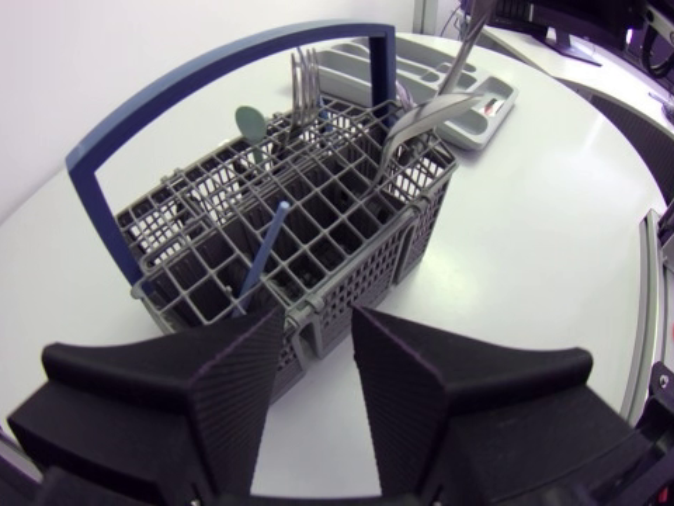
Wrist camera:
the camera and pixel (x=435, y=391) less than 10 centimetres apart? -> yes
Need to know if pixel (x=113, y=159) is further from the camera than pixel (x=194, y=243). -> yes
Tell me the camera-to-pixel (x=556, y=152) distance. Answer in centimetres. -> 43.3 centimetres
